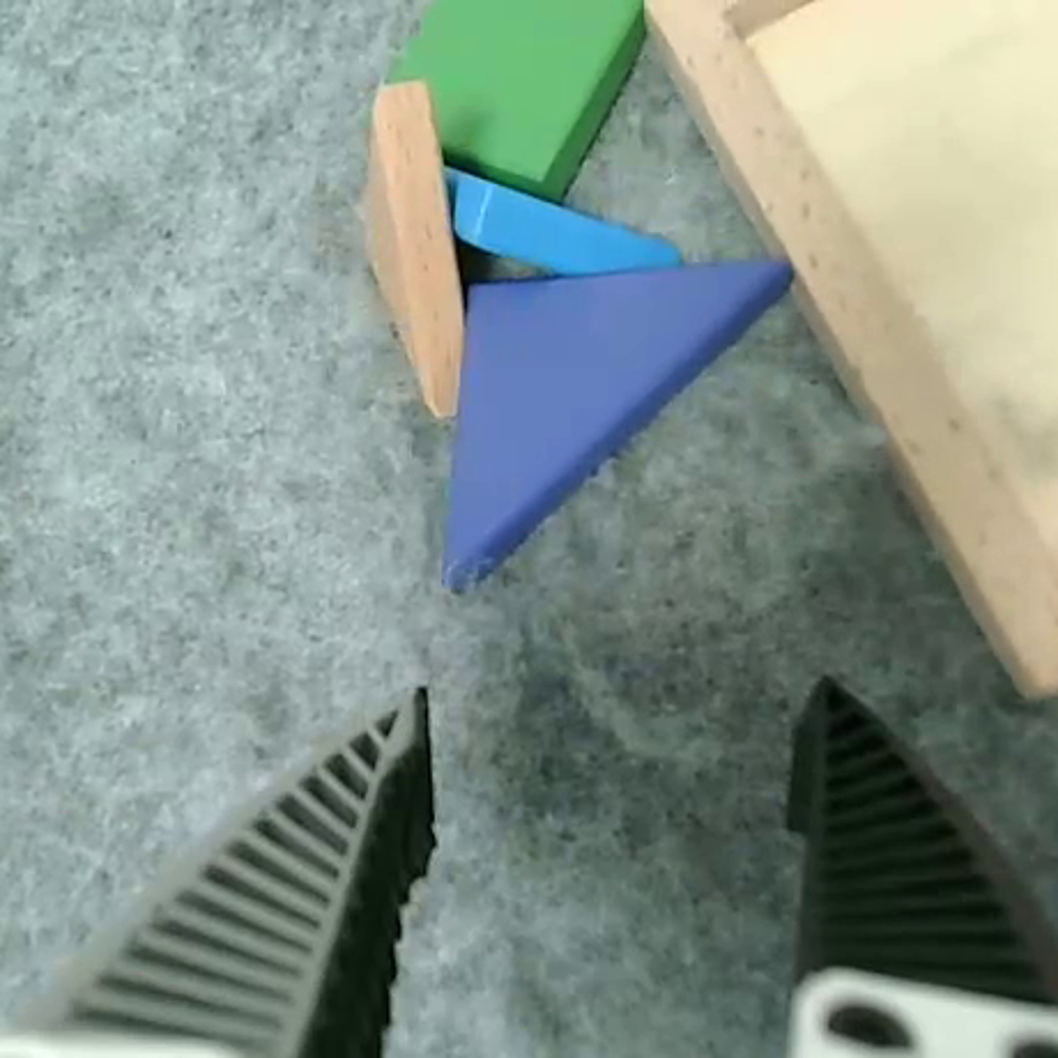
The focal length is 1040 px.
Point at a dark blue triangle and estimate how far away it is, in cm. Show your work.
Location: (580, 380)
Opposite edges: (482, 283), (629, 438)
Size in pixels = √((629 − 482)² + (438 − 283)²) = 214 px
True size ≈ 3.0 cm
Distance from the camera = focal length × true size / size in pixels = 1040 × 3.0 / 214 = 14.6 cm
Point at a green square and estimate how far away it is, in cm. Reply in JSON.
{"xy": [523, 79], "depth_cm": 15.1}
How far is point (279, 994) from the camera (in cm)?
8.0
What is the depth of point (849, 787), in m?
0.101
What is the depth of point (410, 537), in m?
0.145
